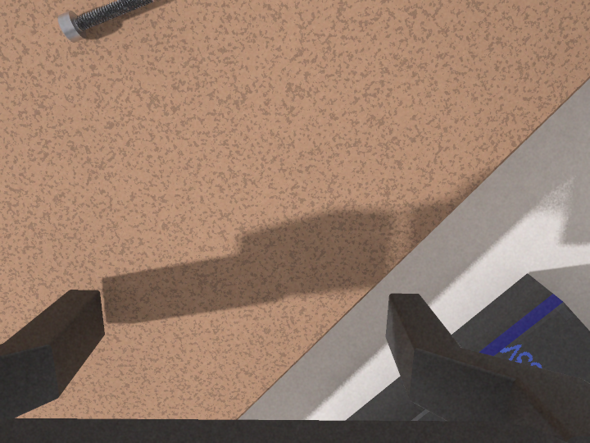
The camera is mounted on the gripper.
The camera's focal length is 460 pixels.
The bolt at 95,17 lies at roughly 9.4 cm from the camera.
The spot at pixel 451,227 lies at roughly 15.1 cm from the camera.
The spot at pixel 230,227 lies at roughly 11.1 cm from the camera.
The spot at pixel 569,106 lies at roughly 14.0 cm from the camera.
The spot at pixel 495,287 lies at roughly 15.8 cm from the camera.
